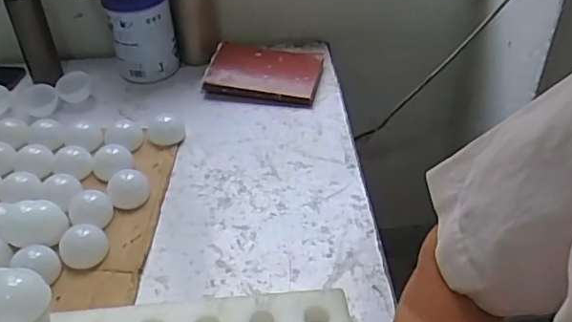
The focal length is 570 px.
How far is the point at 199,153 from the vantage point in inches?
37.69

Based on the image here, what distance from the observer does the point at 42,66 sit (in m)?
1.049

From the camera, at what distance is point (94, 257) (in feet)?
2.578

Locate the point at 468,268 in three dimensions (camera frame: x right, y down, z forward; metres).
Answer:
(0.128, 0.075, 0.413)

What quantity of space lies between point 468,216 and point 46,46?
2.926 ft

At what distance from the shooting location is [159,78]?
1.125 m

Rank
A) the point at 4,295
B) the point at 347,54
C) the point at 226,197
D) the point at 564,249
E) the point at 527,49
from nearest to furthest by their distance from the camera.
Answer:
the point at 564,249 → the point at 4,295 → the point at 226,197 → the point at 527,49 → the point at 347,54

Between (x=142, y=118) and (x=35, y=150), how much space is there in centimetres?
18.5

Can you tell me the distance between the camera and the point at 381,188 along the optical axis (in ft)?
5.013

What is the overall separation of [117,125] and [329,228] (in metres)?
0.409

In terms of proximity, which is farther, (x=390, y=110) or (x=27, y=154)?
(x=390, y=110)

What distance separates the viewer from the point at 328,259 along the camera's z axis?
797 millimetres

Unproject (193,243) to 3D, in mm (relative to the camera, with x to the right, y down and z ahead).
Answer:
(-134, 118, 821)

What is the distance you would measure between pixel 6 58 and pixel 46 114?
263 millimetres

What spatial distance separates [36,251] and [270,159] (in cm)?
38.8

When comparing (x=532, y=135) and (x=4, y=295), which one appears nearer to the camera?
(x=532, y=135)

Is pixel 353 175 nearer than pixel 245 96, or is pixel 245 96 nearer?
pixel 353 175

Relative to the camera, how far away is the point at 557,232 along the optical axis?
336mm

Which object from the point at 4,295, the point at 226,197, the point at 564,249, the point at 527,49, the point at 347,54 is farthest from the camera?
the point at 347,54

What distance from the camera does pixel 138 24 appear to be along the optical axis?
102.7 cm

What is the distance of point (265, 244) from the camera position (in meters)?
0.816

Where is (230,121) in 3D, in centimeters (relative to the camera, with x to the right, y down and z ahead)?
(-10.1, -7.1, 102.1)

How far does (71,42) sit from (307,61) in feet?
1.606
